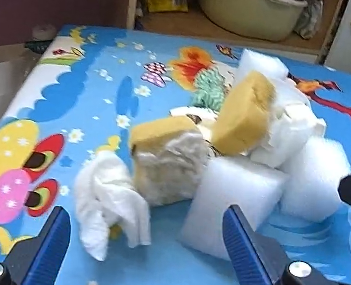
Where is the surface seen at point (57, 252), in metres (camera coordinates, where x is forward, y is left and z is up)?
(0.098, 0.043, -0.041)

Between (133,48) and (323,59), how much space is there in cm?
52.8

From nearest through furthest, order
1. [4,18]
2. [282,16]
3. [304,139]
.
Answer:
[304,139]
[282,16]
[4,18]

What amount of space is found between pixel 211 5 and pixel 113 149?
47.6 centimetres

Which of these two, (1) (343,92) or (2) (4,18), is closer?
(1) (343,92)

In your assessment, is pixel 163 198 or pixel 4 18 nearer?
pixel 163 198

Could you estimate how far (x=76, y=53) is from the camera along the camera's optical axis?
1.319 ft

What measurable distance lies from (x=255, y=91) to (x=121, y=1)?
0.424 meters

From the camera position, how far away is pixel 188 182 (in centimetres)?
22.3

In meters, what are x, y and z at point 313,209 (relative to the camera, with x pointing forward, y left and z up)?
(0.244, -0.125, -0.060)

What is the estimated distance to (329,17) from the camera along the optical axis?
62.3 centimetres

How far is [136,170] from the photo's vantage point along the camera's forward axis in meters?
0.216

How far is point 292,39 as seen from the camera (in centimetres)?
68.5

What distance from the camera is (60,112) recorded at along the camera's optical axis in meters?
0.304

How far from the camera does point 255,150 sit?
227 millimetres

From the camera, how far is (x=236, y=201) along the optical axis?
0.670ft

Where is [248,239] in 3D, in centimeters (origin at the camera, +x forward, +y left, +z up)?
(9.7, -2.6, -3.3)

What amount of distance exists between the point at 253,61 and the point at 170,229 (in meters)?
0.186

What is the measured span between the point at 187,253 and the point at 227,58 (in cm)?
35.2

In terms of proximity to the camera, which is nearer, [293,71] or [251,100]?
[251,100]

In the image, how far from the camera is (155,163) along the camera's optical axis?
0.212 metres

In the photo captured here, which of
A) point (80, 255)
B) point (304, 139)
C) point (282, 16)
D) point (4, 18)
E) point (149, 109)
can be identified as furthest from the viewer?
point (4, 18)

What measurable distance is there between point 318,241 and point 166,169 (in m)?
0.163
